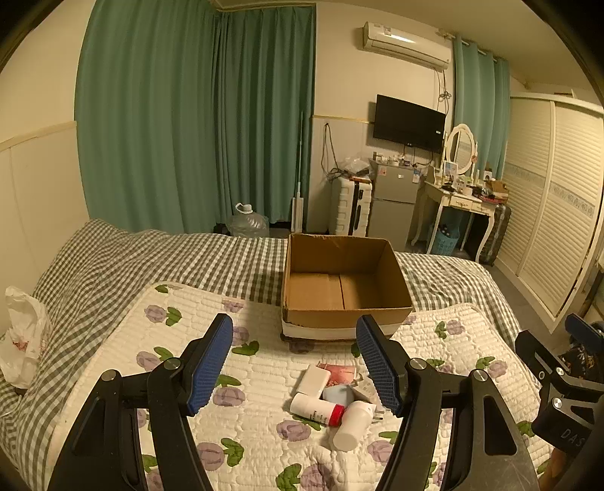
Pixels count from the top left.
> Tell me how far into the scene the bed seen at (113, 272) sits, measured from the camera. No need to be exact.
It's 0.47 meters away.
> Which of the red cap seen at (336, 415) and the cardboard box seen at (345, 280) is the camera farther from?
The more distant is the cardboard box.
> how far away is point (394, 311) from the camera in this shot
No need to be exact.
I'd say 0.34 meters.
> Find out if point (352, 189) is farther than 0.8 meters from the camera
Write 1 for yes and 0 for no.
1
